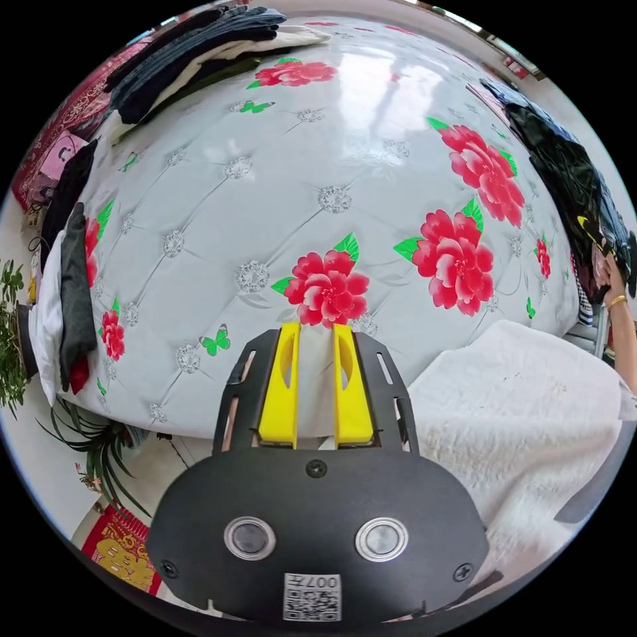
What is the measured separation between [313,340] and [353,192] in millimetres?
187

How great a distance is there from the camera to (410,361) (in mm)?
225

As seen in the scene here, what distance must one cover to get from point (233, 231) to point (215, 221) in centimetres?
3.1

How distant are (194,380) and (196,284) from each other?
0.129 meters

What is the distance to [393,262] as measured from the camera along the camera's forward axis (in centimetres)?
20.7

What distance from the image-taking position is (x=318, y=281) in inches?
8.21

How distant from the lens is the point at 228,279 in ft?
0.672

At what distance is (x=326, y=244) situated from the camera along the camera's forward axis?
203 millimetres

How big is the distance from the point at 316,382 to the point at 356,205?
0.222 meters

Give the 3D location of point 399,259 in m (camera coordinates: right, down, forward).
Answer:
(0.094, -0.078, 0.207)

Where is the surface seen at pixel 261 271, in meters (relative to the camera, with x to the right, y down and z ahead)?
(-0.070, -0.061, 0.206)

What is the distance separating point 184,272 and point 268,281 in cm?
12.0

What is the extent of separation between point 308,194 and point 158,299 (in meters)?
0.248

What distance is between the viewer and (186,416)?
0.220 metres

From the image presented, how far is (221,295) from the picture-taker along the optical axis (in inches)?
8.13

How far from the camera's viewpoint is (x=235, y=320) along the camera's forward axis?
0.690ft

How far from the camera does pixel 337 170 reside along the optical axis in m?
0.188

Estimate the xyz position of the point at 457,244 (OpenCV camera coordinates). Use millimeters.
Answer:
(189, -111, 206)
